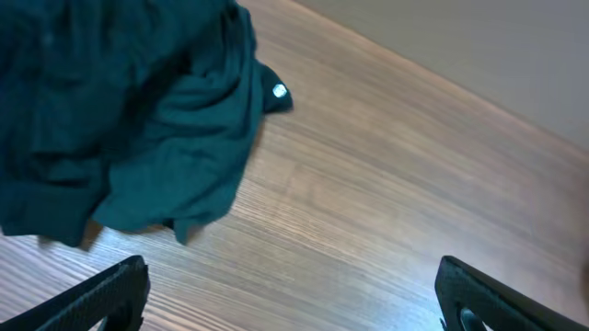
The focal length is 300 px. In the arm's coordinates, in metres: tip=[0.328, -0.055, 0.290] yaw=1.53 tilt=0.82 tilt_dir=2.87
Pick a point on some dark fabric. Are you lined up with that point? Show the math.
Dark fabric: at (138, 85)
Where the gripper would land, going straight down: (236, 269)
Offset right in the image ≈ -0.119 m
Offset up in the image ≈ 0.178 m
Image right, in the arm's axes = (cos(yaw), sin(yaw)) = (cos(1.53), sin(1.53)) = (0.041, 0.999)
Image up, in the arm's axes = (-sin(yaw), cos(yaw)) = (-0.999, 0.041)
Move = offset right · image right + offset up · image up = -0.119 · (0.041, 0.999) + 0.178 · (-0.999, 0.041) = (-0.183, -0.112) m
Goal = tip + move = (0.328, -0.055) + (-0.183, -0.112) = (0.145, -0.167) m
Length of the move = √((-0.183)² + (-0.112)²) = 0.215 m
Lined up (within 0.02 m)? 0.215 ≥ 0.02, so no
